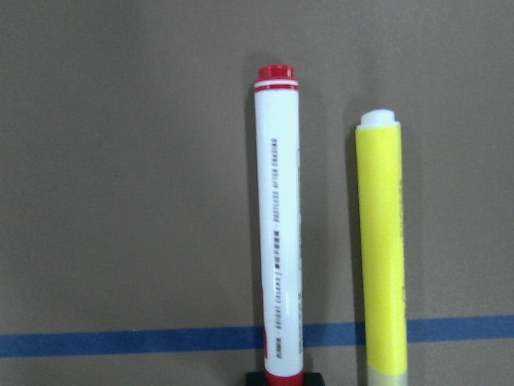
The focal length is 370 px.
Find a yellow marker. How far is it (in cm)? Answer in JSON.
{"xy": [377, 133], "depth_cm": 12.8}
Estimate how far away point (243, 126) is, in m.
0.141
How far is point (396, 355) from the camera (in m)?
0.138
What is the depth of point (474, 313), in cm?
15.1
